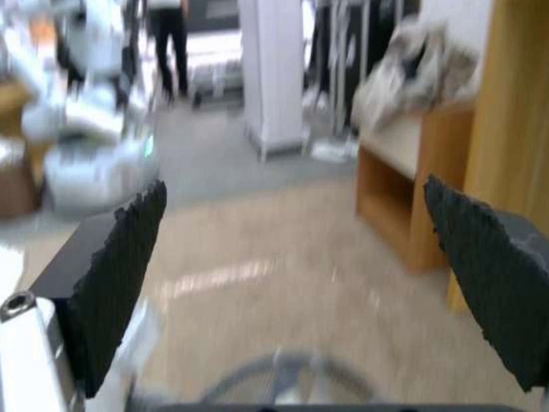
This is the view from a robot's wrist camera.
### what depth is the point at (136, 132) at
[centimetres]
approx. 183 centimetres

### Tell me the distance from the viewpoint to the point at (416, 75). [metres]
approx. 1.04 metres

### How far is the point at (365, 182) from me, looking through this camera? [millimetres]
approx. 1416 millimetres

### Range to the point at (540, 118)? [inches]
approx. 34 inches

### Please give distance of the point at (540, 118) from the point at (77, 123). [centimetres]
approx. 189 centimetres

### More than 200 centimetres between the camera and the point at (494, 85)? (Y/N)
N

